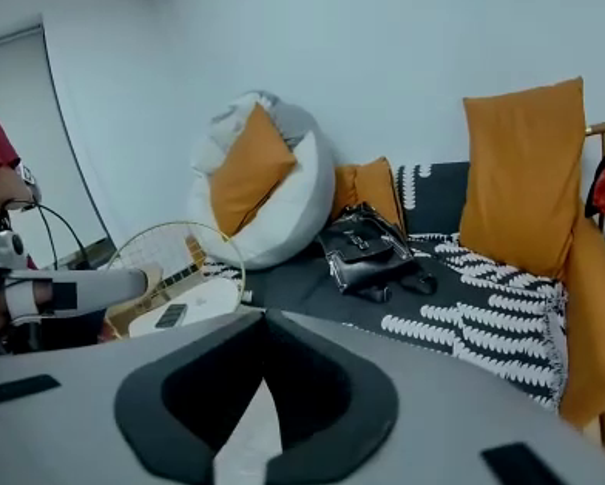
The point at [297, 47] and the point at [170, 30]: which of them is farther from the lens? The point at [170, 30]
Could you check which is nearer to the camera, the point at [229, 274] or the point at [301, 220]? The point at [301, 220]
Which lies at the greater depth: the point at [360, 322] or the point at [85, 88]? The point at [85, 88]
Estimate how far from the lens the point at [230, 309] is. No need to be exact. 73 centimetres
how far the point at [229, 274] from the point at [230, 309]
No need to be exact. 39 centimetres
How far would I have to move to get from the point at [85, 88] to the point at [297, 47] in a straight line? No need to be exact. 159 centimetres
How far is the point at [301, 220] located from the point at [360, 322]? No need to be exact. 38 centimetres
